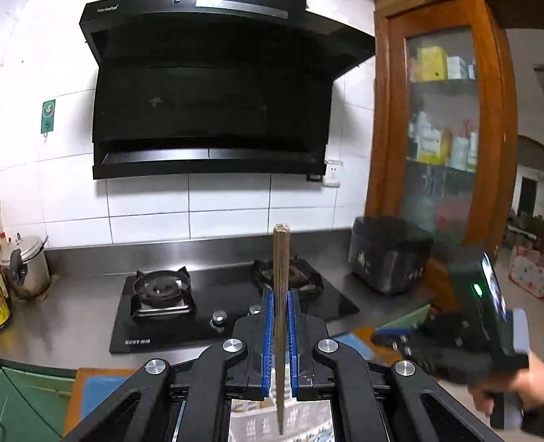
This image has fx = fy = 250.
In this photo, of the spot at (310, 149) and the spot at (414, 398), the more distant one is the spot at (310, 149).
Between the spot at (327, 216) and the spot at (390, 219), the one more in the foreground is the spot at (390, 219).
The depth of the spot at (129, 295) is 71.9 centimetres.
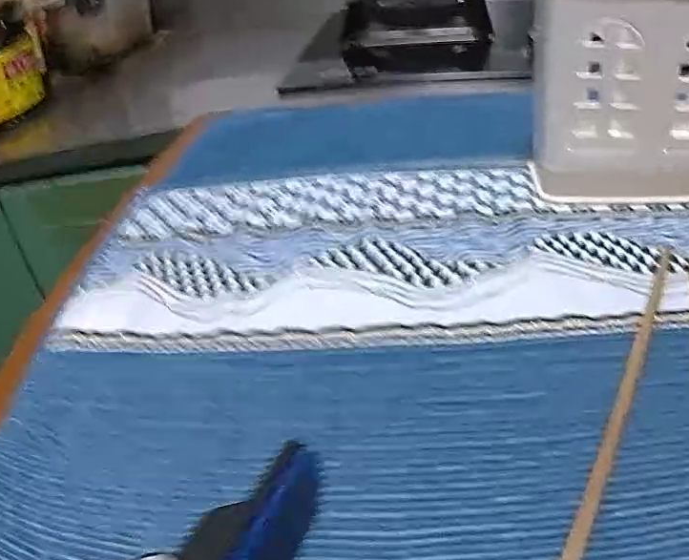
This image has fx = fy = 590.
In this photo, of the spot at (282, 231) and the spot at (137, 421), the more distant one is the spot at (282, 231).
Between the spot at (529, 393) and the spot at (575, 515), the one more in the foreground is the spot at (575, 515).
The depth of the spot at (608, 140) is 32.2 centimetres.
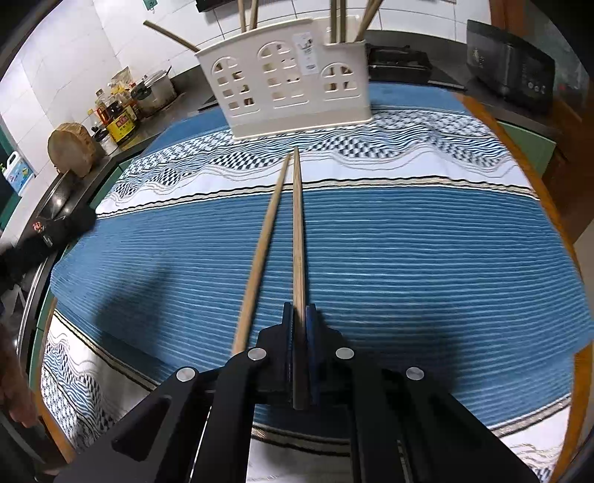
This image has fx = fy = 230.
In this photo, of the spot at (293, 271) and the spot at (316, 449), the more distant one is the spot at (293, 271).
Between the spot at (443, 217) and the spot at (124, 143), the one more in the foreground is the spot at (443, 217).
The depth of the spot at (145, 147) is 59.2 centimetres.
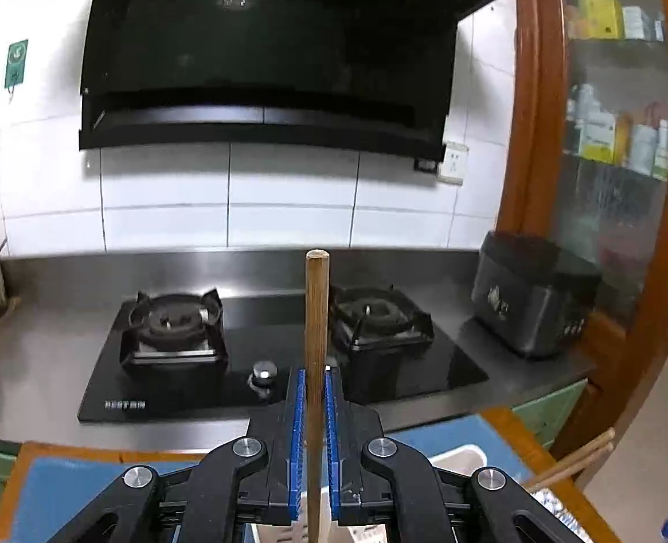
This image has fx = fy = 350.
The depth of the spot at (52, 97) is 58.2 centimetres.
